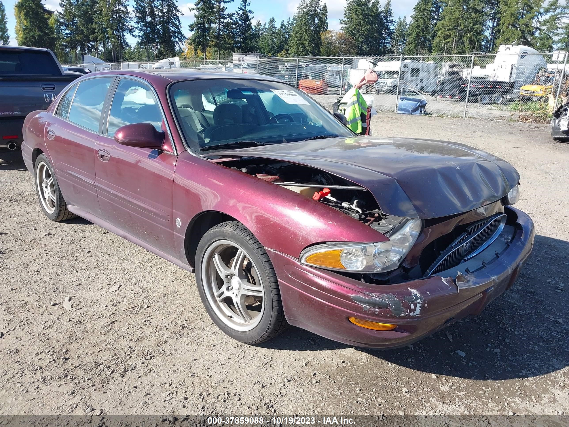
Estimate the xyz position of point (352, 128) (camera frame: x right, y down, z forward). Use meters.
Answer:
(0.92, -1.16, 5.79)

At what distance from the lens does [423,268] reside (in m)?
2.44

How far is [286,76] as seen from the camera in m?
23.2

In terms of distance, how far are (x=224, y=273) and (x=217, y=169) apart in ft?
2.24

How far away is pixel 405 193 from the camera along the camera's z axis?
2.25m

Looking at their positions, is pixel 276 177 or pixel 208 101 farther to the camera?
pixel 208 101

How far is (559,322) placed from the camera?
119 inches

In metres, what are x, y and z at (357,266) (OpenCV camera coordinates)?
(0.36, 0.27, 2.13)

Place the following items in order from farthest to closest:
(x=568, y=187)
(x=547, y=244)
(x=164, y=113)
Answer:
(x=568, y=187) → (x=547, y=244) → (x=164, y=113)

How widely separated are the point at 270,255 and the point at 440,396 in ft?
3.94

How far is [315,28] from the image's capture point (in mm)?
75625

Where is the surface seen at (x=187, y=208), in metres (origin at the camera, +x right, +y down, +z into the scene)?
(-0.66, -0.03, 2.88)

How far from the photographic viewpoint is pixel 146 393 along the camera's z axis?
7.52 feet

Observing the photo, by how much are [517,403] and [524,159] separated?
26.4 ft

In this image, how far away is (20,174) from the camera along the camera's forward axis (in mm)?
7172

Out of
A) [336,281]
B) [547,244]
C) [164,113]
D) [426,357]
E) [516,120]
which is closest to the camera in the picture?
[336,281]

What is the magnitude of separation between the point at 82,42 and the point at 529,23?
211 feet

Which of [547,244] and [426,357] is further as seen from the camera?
[547,244]

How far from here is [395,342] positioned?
2.18 m

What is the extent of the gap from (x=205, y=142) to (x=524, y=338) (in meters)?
2.59

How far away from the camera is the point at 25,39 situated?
61281 mm

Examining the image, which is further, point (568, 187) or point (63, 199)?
point (568, 187)

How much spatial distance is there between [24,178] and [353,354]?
6376mm
